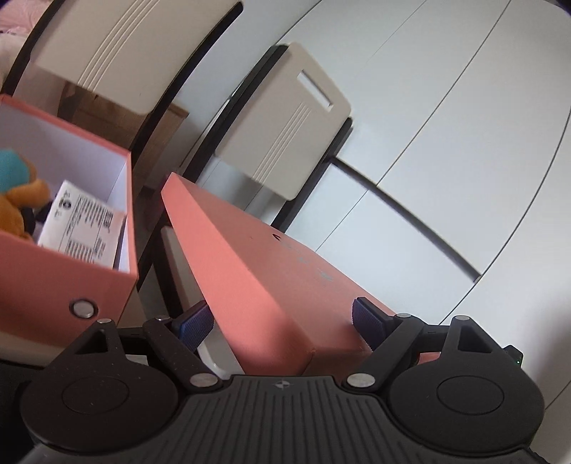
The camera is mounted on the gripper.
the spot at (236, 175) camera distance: 40.5 inches
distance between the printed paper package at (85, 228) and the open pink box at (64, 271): 3.2 inches
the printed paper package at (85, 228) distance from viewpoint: 8.1 inches
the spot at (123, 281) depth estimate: 6.8 inches
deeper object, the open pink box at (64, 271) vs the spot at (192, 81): the spot at (192, 81)
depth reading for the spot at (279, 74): 20.0 inches
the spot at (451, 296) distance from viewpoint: 18.5 inches
